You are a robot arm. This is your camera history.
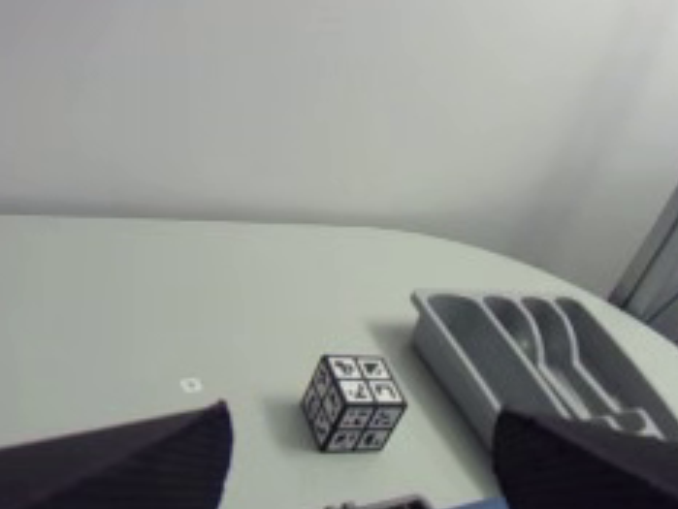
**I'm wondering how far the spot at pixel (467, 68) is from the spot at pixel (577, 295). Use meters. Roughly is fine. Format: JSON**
{"result_m": 0.40}

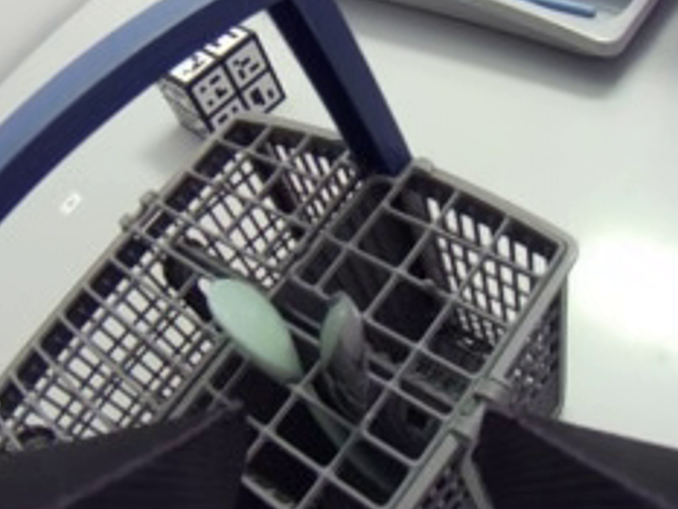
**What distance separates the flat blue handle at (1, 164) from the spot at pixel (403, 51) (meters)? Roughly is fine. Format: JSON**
{"result_m": 0.37}

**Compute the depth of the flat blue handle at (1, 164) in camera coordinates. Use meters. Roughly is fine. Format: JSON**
{"result_m": 0.11}

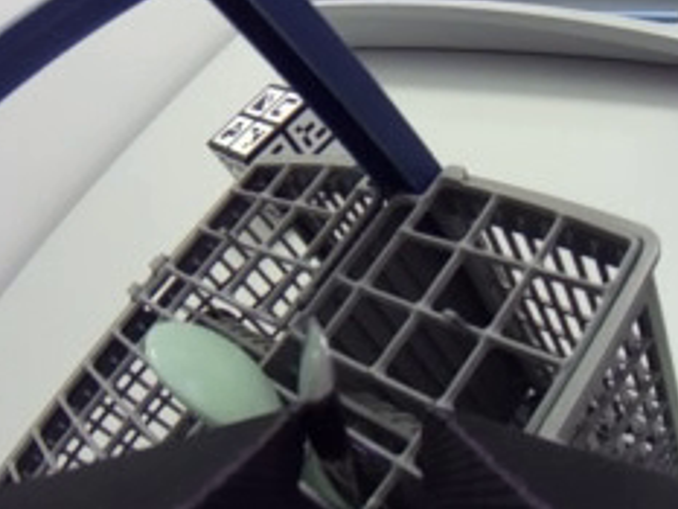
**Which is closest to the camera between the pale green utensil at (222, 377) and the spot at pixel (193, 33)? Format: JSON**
{"result": "pale green utensil at (222, 377)"}

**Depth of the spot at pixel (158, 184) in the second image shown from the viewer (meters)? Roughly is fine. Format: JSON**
{"result_m": 0.44}

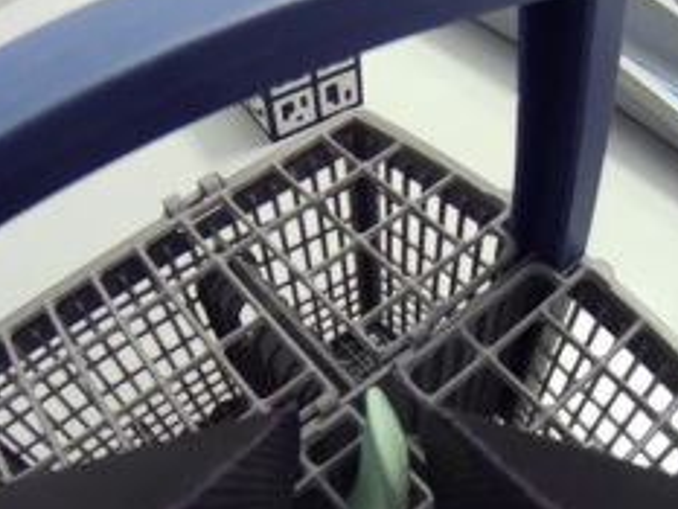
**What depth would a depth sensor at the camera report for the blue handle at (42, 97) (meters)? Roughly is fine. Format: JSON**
{"result_m": 0.05}

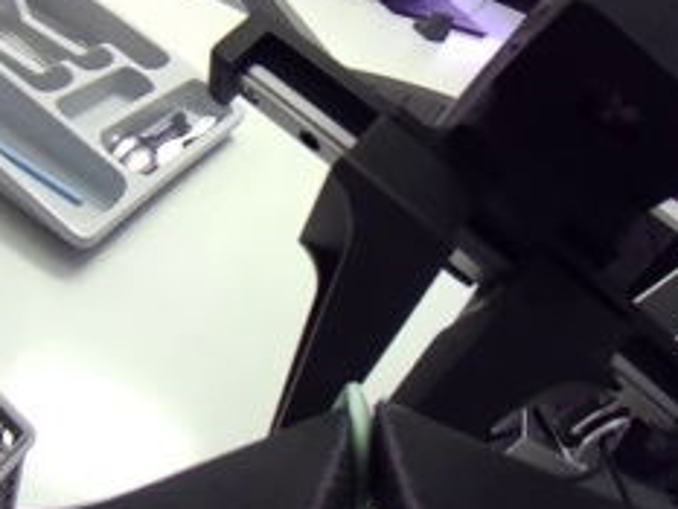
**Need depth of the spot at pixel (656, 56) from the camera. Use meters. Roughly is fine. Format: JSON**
{"result_m": 0.10}

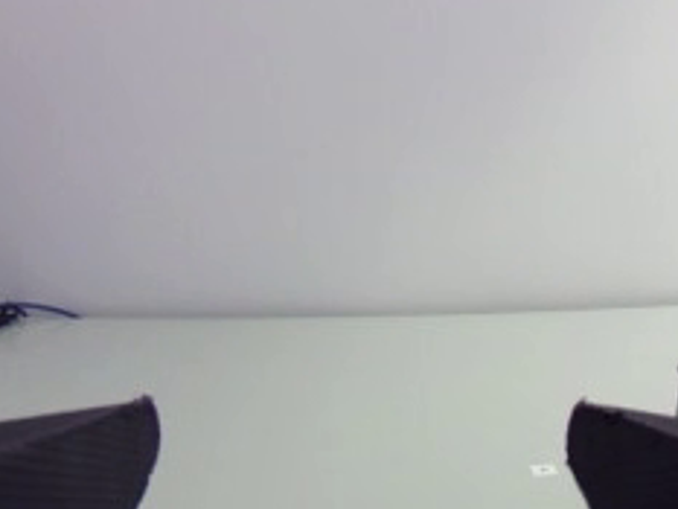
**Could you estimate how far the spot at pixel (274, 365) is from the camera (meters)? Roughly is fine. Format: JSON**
{"result_m": 0.65}

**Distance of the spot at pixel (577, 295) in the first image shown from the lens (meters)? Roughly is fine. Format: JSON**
{"result_m": 1.00}

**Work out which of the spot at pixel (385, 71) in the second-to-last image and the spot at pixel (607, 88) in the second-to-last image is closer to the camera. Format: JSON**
{"result": "spot at pixel (607, 88) in the second-to-last image"}

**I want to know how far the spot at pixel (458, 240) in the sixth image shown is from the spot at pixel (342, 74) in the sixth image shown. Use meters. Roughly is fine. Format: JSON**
{"result_m": 0.24}

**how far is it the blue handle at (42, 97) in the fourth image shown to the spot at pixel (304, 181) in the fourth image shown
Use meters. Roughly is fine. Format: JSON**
{"result_m": 0.14}

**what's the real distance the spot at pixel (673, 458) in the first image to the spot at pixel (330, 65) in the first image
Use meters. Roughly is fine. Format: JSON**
{"result_m": 0.74}

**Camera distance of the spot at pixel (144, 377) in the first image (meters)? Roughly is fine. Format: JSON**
{"result_m": 0.54}

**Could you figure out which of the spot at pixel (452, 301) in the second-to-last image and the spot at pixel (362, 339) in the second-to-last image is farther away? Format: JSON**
{"result": "spot at pixel (452, 301) in the second-to-last image"}

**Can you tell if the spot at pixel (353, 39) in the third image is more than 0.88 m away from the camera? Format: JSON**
{"result": false}

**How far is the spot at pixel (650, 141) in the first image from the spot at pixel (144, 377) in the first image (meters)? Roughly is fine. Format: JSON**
{"result_m": 1.07}

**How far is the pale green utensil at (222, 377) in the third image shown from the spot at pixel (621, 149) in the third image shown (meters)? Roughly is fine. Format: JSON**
{"result_m": 0.26}

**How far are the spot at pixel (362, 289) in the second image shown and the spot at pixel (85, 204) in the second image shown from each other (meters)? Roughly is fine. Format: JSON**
{"result_m": 0.32}

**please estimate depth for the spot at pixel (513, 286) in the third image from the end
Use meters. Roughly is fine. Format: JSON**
{"result_m": 0.15}

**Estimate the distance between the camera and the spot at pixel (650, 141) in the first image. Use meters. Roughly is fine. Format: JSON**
{"result_m": 1.19}

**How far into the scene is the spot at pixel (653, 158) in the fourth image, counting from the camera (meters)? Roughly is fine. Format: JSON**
{"result_m": 0.34}

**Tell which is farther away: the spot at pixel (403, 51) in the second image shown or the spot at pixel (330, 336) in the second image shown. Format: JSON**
{"result": "spot at pixel (403, 51) in the second image shown"}

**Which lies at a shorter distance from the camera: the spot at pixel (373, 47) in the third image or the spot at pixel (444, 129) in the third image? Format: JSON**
{"result": "spot at pixel (444, 129) in the third image"}

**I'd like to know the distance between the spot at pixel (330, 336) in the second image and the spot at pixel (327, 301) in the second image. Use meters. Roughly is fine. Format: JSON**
{"result_m": 0.03}

